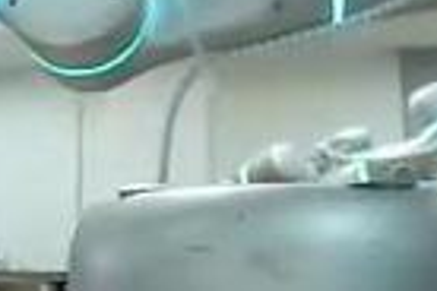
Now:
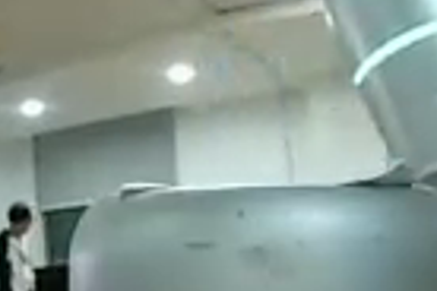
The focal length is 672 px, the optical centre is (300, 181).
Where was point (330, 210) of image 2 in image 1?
moved
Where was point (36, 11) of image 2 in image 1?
out of view
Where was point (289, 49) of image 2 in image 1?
hidden
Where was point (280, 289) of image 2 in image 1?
moved
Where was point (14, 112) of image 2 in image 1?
out of view
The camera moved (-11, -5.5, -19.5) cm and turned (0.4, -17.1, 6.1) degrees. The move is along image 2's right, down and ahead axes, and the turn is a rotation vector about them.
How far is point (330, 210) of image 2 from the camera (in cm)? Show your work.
Match in image 1: it moved, so can't triangulate
Depth ≈ 7.0 cm
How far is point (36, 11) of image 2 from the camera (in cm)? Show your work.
Match in image 1: out of view, so can't triangulate
Depth ≈ 368.6 cm
